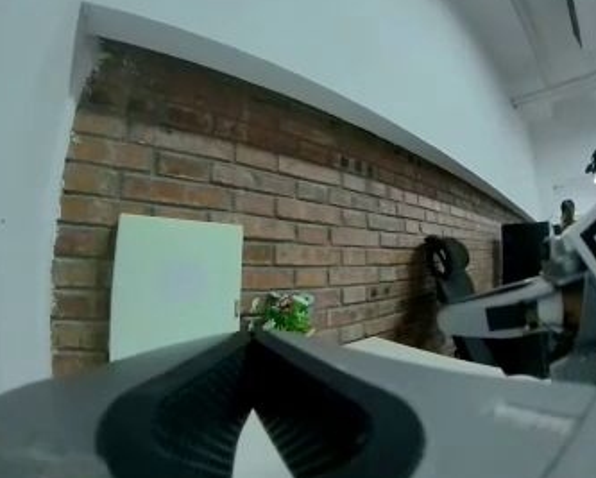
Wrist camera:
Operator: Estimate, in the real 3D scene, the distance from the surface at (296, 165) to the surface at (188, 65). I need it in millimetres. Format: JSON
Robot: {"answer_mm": 377}
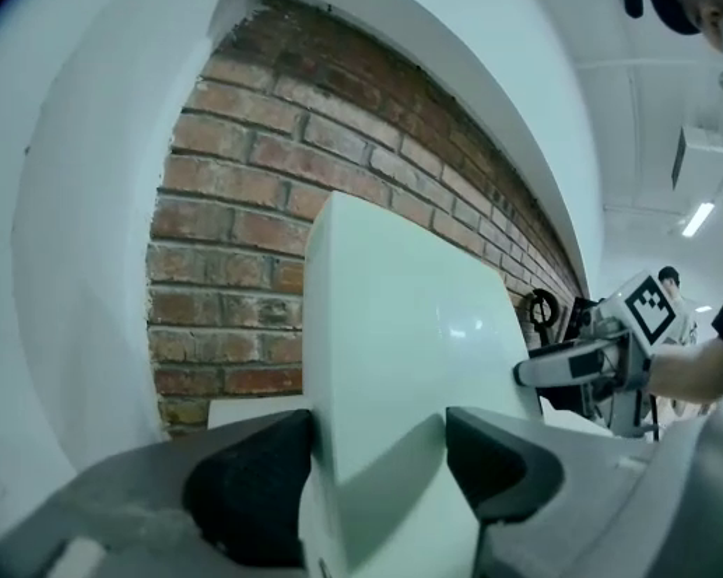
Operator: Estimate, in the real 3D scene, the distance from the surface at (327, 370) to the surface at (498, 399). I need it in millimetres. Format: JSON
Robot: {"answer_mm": 112}
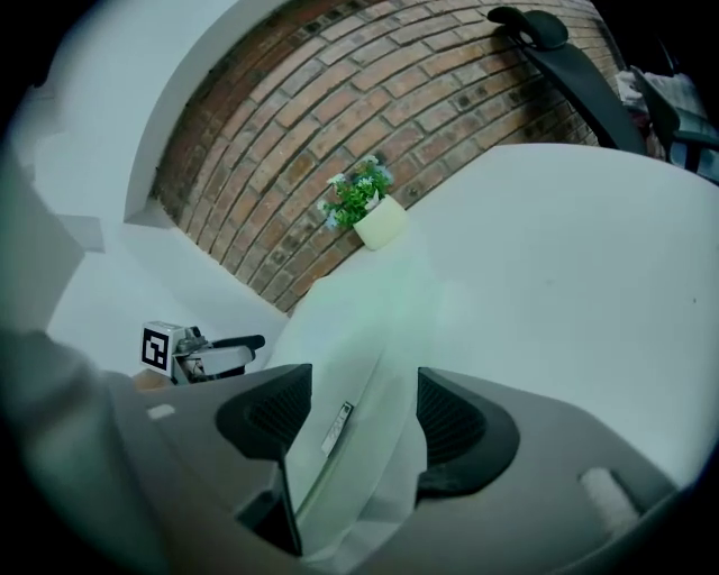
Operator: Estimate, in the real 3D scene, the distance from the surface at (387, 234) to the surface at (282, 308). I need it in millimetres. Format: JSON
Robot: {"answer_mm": 473}
